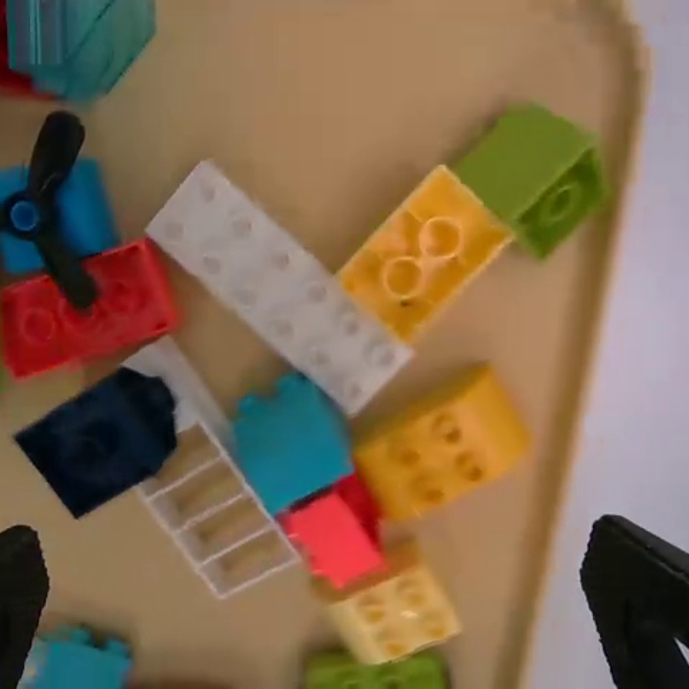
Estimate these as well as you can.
From the camera's view, if the gripper moved a little leftward, would the space between it and the yellow block at (441, 236) get smaller or larger?
Larger.
In top-left-origin pixel coordinates, would checking whether the y of the yellow block at (441, 236) exceeds the y of the small dark green block at (422, 663) return true?
No.
